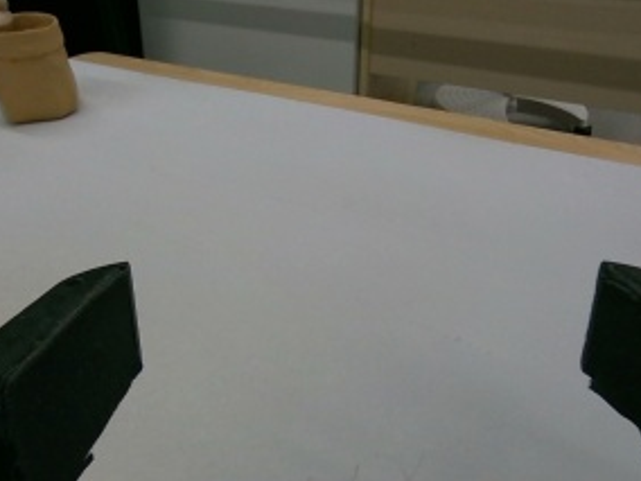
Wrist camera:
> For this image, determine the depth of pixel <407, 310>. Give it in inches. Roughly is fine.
~9 inches
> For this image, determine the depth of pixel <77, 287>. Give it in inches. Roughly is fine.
~3 inches
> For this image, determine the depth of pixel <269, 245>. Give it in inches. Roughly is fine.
~11 inches
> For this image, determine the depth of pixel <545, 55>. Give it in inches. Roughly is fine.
~50 inches
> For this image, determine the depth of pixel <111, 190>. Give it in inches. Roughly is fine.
~13 inches
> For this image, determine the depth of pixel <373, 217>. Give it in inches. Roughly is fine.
~12 inches
